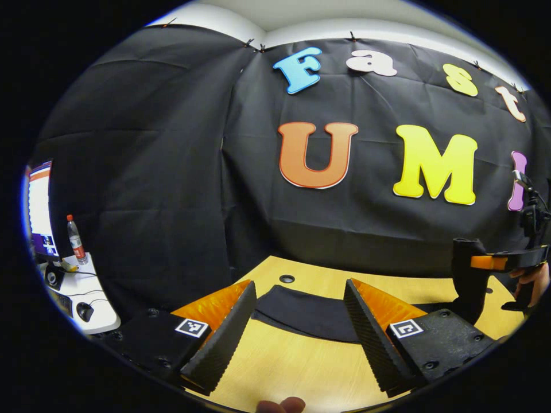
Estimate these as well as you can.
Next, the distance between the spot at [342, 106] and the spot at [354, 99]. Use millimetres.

Estimated: 62 millimetres.

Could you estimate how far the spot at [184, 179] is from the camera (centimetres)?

68.8 centimetres or so.

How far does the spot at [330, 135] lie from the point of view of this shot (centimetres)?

About 59.8 centimetres.

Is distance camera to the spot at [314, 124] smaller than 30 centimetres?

No.

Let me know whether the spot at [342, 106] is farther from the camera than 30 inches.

No.

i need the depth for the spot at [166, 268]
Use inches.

Maybe 26.5 inches.

